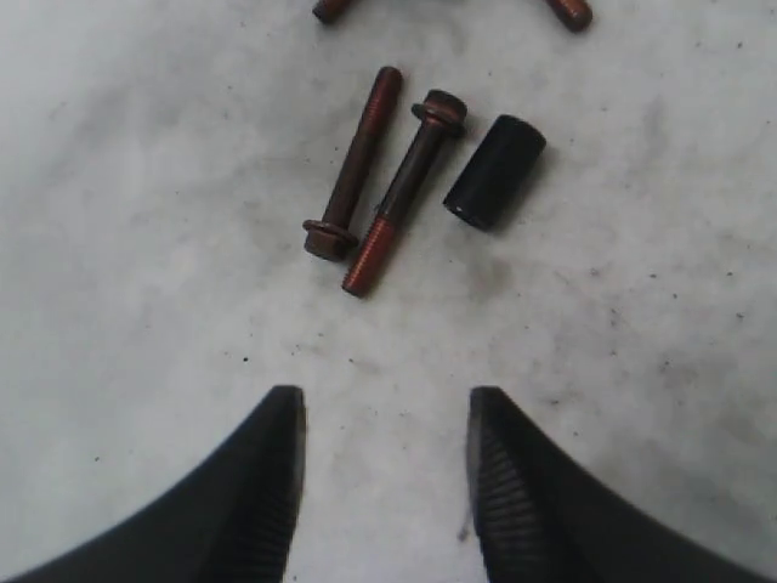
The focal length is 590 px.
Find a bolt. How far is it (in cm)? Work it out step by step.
Location: (441, 114)
Edges: (369, 291), (448, 93)
Apparent size = sqrt((448 - 369)^2 + (291 - 93)^2) = 213 px
Actual size ≈ 7.3 cm
Depth = focal length * actual size / apparent size = 590 * 7.3 / 213 = 20.2 cm
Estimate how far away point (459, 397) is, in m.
0.187
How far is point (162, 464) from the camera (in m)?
0.222
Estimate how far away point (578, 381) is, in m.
0.175
